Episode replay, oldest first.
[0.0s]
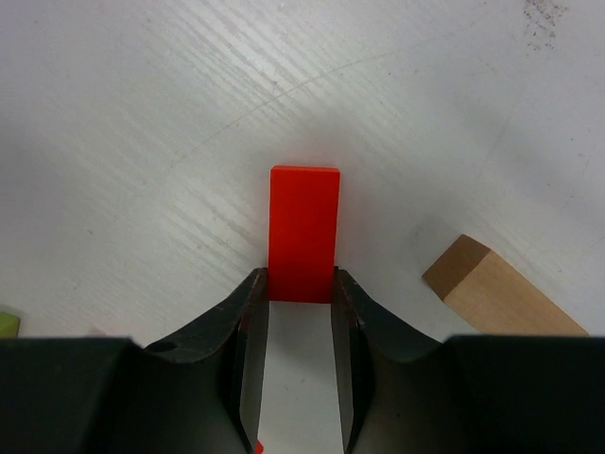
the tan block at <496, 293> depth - 127 millimeters.
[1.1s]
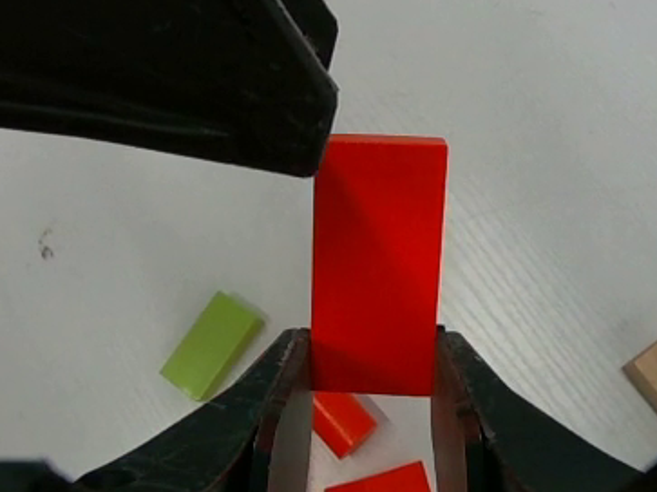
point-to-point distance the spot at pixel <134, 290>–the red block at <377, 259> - 269 millimeters.
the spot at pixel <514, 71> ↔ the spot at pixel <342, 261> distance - 268 millimeters.
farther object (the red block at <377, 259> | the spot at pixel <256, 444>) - The red block at <377, 259>.
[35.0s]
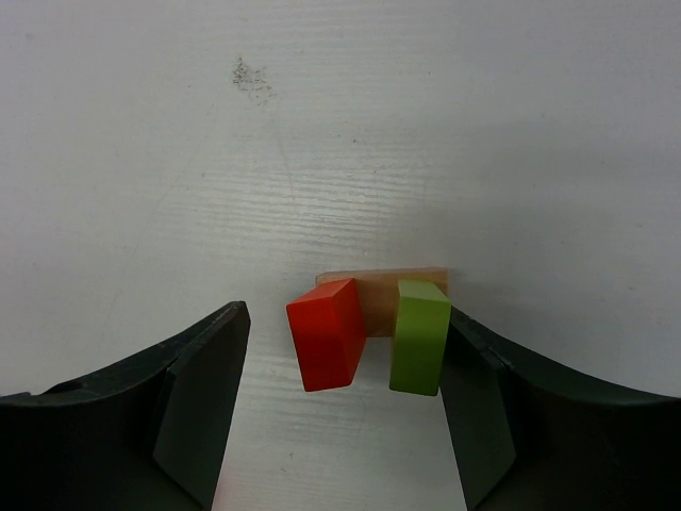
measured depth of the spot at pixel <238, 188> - 188 millimeters.
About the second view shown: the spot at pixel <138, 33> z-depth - 83 millimeters.
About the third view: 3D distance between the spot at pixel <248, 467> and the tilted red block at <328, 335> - 121 millimeters.
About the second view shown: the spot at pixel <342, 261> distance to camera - 134 millimeters.
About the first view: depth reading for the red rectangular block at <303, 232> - 134 millimeters.
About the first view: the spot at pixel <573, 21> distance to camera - 129 millimeters.
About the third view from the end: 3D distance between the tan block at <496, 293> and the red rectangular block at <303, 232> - 70 millimeters.
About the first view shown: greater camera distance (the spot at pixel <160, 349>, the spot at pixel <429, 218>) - The spot at pixel <429, 218>.
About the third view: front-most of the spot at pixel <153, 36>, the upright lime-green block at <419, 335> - The upright lime-green block at <419, 335>.
